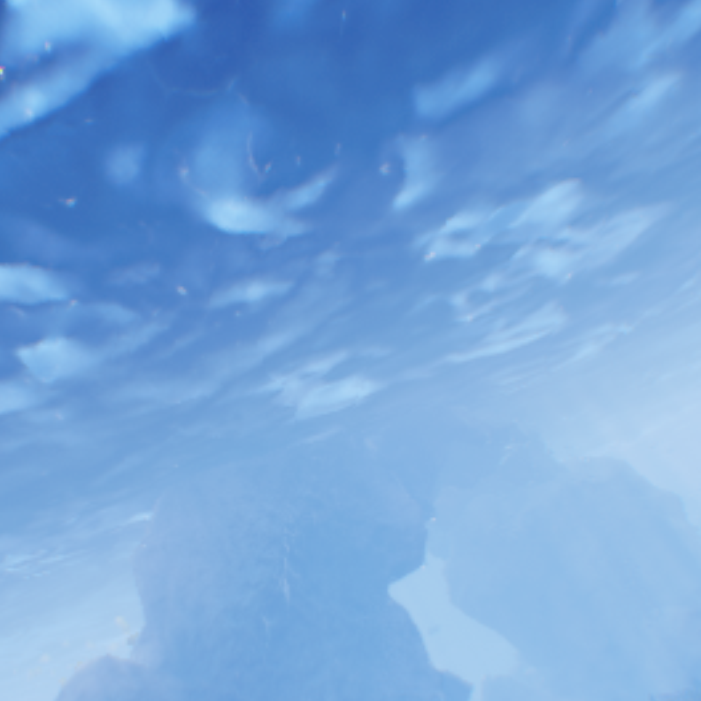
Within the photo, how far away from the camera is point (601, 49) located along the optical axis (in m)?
13.1

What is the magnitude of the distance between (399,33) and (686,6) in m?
4.73

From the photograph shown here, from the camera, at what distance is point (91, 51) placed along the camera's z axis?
8.86m

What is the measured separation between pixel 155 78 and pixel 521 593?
101 ft

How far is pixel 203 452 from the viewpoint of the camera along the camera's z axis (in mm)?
22322

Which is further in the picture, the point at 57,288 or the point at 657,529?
the point at 657,529

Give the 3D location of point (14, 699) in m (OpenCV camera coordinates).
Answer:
(-25.50, 26.48, 59.06)

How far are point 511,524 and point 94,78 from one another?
3072cm

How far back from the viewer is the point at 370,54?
10878 millimetres

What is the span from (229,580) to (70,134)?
14605 millimetres

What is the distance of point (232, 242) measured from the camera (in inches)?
524

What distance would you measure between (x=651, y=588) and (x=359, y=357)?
21.9m

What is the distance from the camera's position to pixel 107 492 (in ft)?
72.1

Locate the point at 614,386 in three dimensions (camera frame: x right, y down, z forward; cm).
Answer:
(1146, 192, 3864)

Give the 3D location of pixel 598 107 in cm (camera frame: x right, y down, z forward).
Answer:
(382, -363, 1461)

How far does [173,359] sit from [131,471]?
6.20 m

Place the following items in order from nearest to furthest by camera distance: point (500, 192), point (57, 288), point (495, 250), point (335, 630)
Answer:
point (57, 288)
point (500, 192)
point (495, 250)
point (335, 630)

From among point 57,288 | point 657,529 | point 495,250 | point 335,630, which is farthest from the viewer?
point 657,529

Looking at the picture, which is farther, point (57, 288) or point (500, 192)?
point (500, 192)

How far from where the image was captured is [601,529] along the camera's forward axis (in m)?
35.8

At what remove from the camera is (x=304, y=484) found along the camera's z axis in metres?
24.9

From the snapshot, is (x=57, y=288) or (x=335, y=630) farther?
(x=335, y=630)

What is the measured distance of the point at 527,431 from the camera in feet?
120
